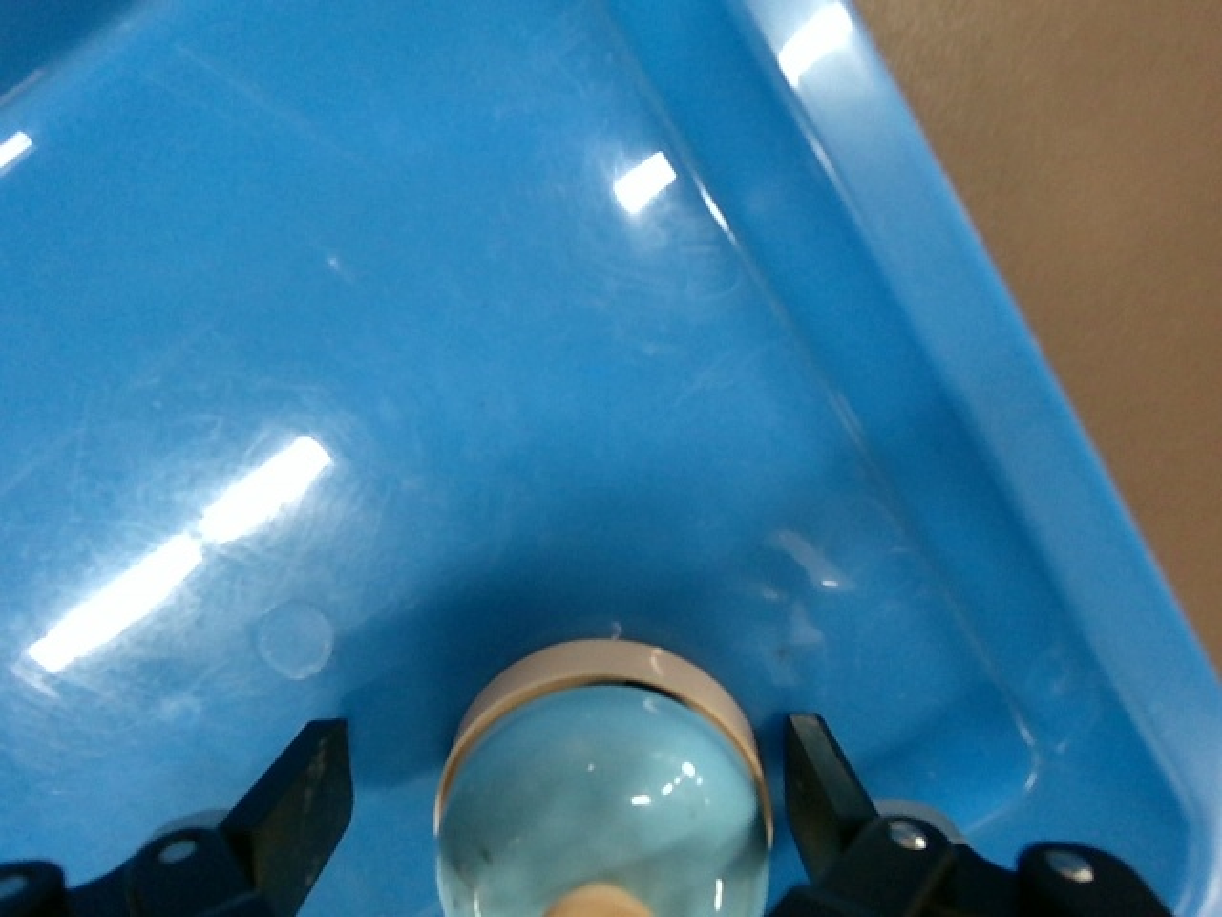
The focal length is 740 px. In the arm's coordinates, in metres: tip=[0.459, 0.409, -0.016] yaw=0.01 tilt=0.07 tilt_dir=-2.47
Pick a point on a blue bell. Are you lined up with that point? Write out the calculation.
Blue bell: at (608, 805)
Where the gripper would land: (566, 730)
Offset right in the image ≈ 0.011 m
Offset up in the image ≈ 0.011 m (measured in the arm's xy plane; from this camera angle, the point appears below the landing spot)
Image right, in the arm's axes = (cos(yaw), sin(yaw)) = (cos(0.01), sin(0.01)) = (1.000, 0.010)
Image up, in the arm's axes = (-sin(yaw), cos(yaw)) = (-0.010, 1.000)
Move = offset right * image right + offset up * image up = 0.011 * (1.000, 0.010) + 0.011 * (-0.010, 1.000) = (0.011, 0.011) m
Target = tip + move = (0.459, 0.409) + (0.011, 0.011) = (0.470, 0.420) m
Length of the move = sqrt(0.011^2 + 0.011^2) = 0.016 m
Lined up (within 0.02 m)? 0.016 < 0.02, so yes
